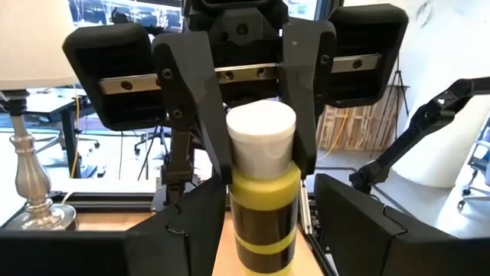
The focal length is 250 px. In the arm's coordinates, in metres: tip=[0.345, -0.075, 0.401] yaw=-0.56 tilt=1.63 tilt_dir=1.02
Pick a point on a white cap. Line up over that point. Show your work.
White cap: at (261, 121)
Where the gripper would land: (270, 183)
Offset right in the image ~ -0.009 m
Offset up in the image ~ -0.009 m, after correcting for the viewing angle (in raw pixels, the point is above the landing spot)
Image right, in the arm's axes = (cos(yaw), sin(yaw)) = (cos(-0.56), sin(-0.56)) = (0.847, -0.531)
Image up, in the arm's axes = (-sin(yaw), cos(yaw)) = (0.531, 0.847)
Move = offset right * image right + offset up * image up = -0.009 * (0.847, -0.531) + (-0.009) * (0.531, 0.847) = (-0.012, -0.003) m
New position = tip + move = (0.345, -0.075) + (-0.012, -0.003) = (0.333, -0.078) m
Distance to move = sqrt((-0.012)**2 + (-0.003)**2) = 0.012 m
Lined up already (within 0.02 m)? 0.012 < 0.02, so yes
